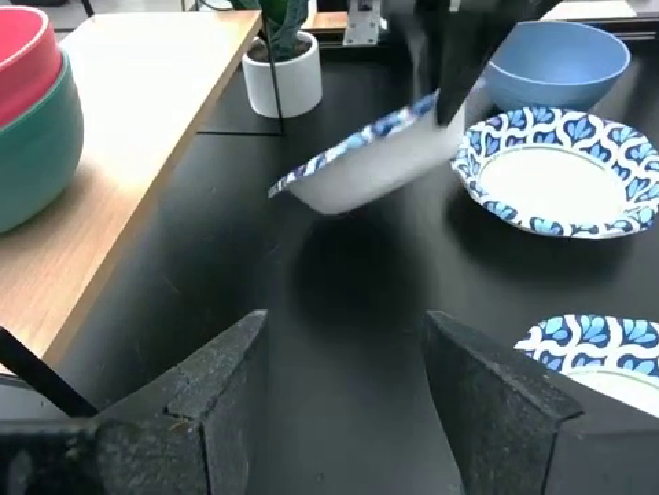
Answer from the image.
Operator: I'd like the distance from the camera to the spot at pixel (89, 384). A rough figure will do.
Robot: about 35 cm
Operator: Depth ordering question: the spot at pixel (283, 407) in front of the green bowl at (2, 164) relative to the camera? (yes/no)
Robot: no
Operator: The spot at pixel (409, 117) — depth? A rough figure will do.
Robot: about 28 cm
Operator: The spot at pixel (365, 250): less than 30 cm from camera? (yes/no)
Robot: no
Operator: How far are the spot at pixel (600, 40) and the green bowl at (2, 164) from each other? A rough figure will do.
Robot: about 60 cm
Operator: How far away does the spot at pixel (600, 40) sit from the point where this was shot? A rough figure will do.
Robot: about 52 cm
